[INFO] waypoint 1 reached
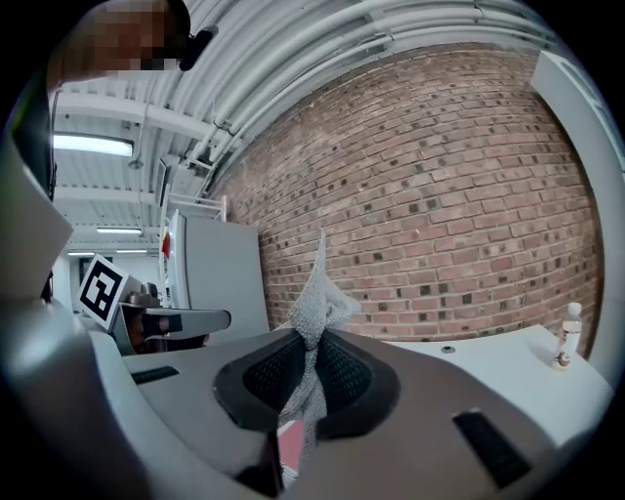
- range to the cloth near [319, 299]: 4 inches
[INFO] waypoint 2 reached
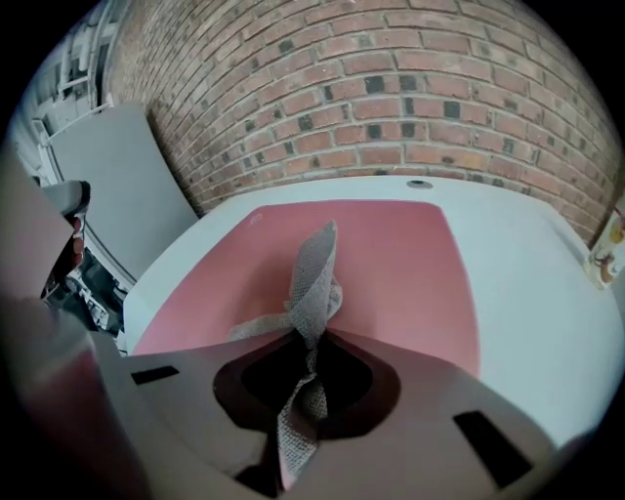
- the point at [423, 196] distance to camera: 9 inches
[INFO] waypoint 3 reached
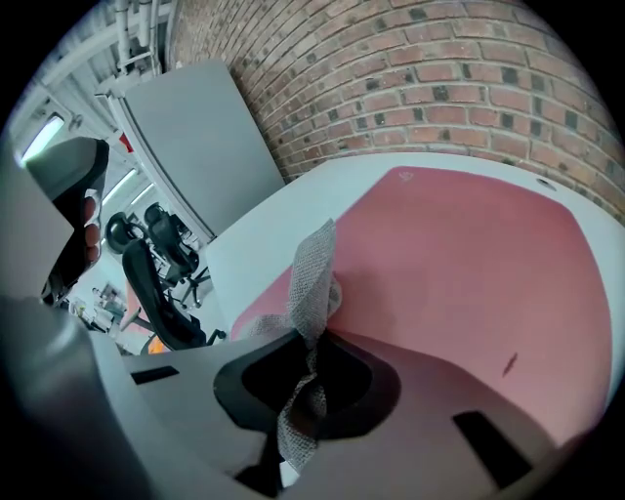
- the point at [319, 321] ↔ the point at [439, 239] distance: 6 inches
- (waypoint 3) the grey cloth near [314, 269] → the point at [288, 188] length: 17 inches
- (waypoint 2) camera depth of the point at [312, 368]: 4 inches
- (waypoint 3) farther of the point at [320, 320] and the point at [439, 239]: The point at [439, 239]
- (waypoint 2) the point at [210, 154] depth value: 19 inches
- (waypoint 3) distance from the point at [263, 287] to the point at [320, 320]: 5 inches
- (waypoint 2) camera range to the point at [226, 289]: 7 inches
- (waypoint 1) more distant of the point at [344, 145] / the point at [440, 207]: The point at [344, 145]
